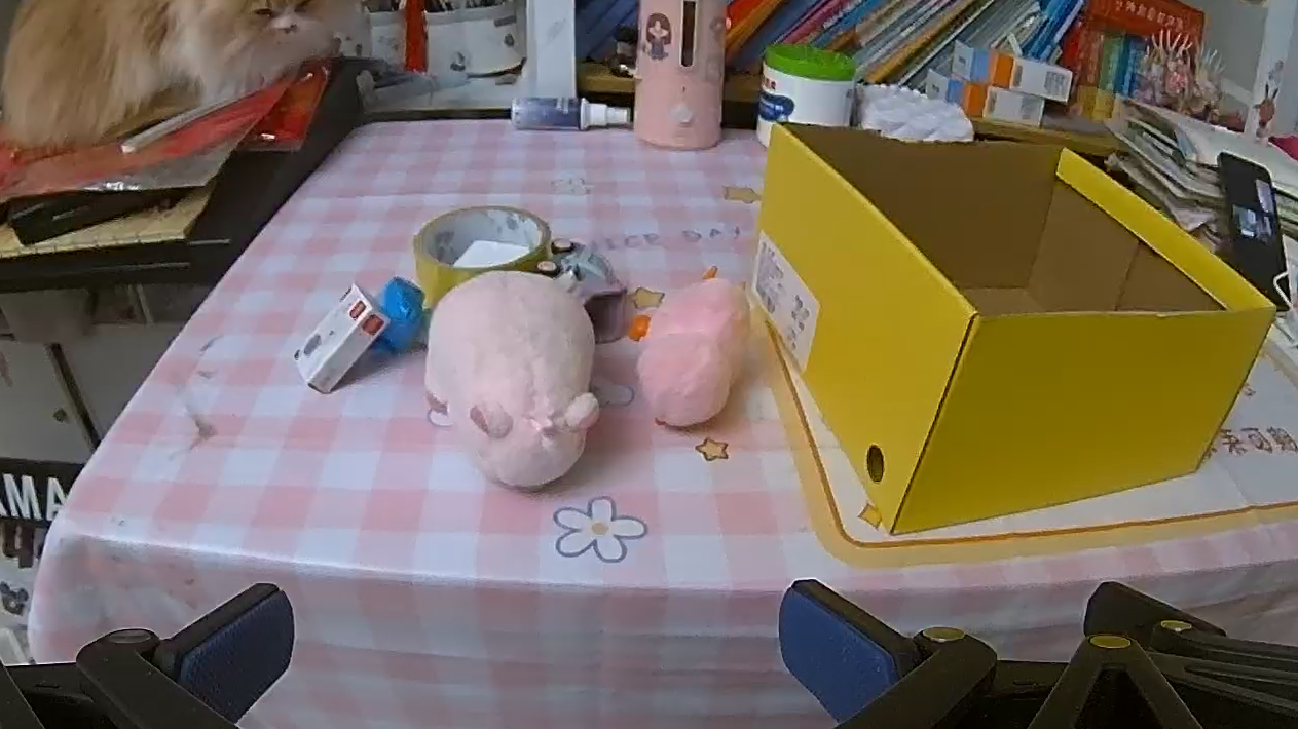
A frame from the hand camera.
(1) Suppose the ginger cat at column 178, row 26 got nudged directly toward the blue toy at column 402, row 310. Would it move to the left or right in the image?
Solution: right
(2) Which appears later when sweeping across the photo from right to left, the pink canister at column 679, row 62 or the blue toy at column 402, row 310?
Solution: the blue toy
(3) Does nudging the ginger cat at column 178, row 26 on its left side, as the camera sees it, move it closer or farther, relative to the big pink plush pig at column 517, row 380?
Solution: closer
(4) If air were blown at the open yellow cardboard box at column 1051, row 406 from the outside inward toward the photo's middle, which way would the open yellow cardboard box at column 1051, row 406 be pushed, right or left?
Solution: left
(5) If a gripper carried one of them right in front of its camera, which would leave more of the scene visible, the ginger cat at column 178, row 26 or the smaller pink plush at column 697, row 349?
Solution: the smaller pink plush
